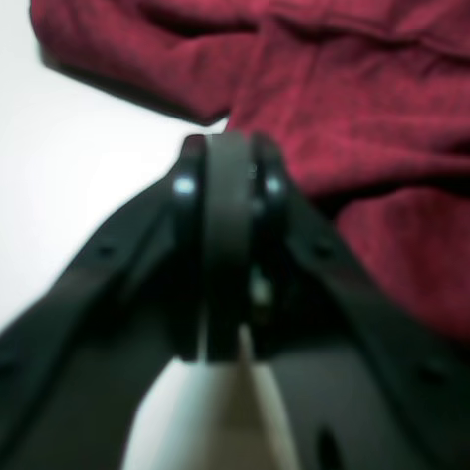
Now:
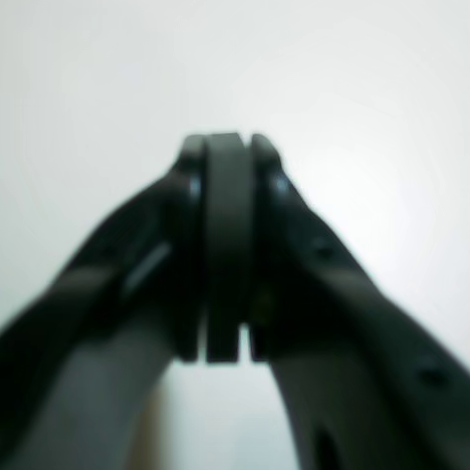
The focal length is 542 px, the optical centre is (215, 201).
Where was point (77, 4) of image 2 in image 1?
out of view
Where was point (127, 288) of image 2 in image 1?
on the gripper
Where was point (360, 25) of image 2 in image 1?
out of view
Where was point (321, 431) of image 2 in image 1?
on the gripper
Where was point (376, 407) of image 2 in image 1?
on the gripper
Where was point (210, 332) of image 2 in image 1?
on the gripper
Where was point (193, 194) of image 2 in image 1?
on the gripper
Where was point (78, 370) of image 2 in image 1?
on the gripper
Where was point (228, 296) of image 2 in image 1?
on the gripper
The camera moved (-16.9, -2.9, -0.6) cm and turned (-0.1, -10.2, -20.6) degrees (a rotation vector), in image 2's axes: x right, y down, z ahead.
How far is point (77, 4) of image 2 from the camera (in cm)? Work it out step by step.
In image 1: out of view, so can't triangulate
Depth by eye ≈ 20.8 cm
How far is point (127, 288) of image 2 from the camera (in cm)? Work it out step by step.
In image 1: it moves with the camera, so can't triangulate
Depth by eye ≈ 7.9 cm
